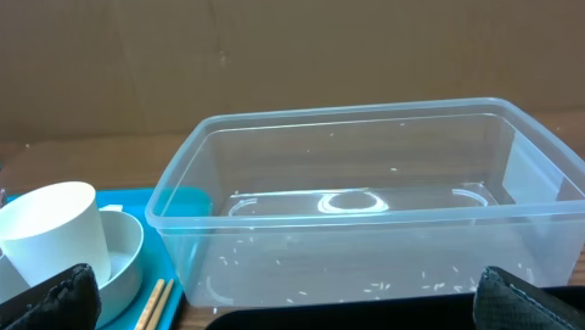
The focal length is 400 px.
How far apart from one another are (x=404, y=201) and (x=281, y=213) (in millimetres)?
133

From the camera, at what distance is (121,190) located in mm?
473

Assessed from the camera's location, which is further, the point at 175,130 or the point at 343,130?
the point at 175,130

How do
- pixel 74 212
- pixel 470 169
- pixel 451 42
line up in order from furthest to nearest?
pixel 451 42
pixel 470 169
pixel 74 212

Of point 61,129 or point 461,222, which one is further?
point 61,129

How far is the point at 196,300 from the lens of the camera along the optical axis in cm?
32.6

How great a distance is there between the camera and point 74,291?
0.282 feet

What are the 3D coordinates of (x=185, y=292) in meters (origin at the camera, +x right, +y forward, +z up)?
(-0.086, 0.322, -0.103)

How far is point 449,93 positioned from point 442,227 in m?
0.381

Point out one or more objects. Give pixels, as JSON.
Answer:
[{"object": "clear bin", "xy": [387, 211]}]

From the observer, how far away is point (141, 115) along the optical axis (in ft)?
2.131

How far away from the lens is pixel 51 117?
66.6 cm

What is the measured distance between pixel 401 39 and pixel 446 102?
19.2 centimetres

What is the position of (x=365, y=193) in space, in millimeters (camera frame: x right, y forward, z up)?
(82, 449, -31)

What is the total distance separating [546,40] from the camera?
1.774 ft

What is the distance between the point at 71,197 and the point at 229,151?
0.161 m

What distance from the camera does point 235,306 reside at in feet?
1.073

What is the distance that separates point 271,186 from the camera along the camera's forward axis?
459 mm
